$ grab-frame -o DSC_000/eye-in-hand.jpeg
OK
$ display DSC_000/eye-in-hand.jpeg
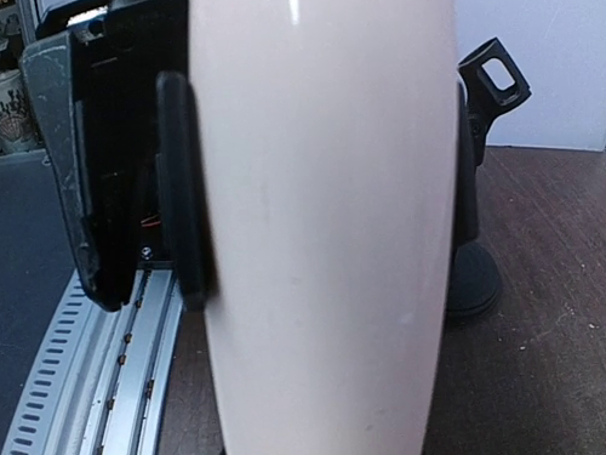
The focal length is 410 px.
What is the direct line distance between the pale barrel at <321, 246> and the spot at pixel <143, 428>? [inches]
About 10.9 inches
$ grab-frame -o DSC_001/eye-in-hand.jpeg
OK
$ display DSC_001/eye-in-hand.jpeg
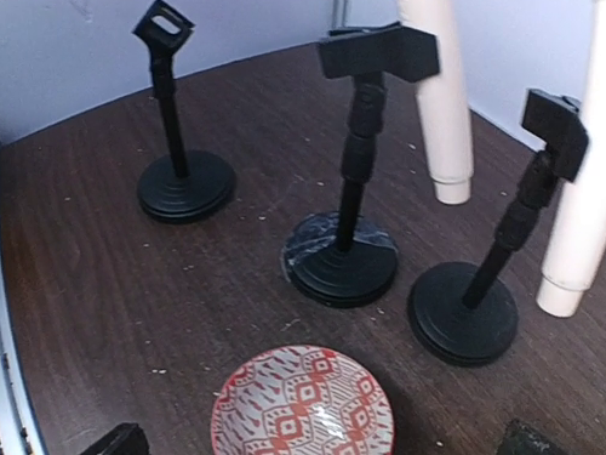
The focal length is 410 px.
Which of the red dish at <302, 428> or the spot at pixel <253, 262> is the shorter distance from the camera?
The red dish at <302, 428>
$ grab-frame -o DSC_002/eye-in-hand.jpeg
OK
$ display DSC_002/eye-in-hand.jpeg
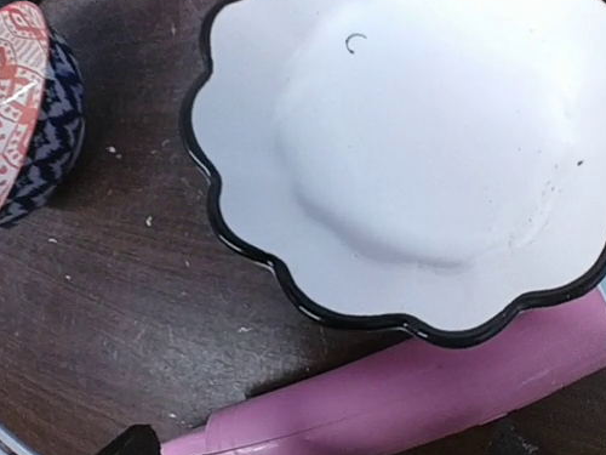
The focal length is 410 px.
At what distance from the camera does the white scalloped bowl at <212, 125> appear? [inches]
About 4.8 inches
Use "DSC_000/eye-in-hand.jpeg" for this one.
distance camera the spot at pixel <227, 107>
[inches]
About 1.9 inches
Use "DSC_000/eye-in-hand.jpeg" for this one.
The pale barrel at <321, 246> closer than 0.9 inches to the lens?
Nope
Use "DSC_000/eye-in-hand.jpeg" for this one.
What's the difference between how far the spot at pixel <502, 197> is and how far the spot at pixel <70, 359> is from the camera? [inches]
About 7.1 inches
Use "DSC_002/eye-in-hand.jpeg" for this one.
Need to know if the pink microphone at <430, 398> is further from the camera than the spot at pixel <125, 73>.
Nope
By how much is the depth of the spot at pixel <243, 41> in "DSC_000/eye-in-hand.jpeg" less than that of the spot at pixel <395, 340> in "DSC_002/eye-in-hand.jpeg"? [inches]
3.6 inches
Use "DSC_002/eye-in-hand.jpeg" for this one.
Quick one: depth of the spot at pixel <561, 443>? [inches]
About 4.5 inches
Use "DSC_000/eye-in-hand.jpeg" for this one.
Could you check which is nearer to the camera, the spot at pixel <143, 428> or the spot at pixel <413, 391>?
The spot at pixel <413, 391>
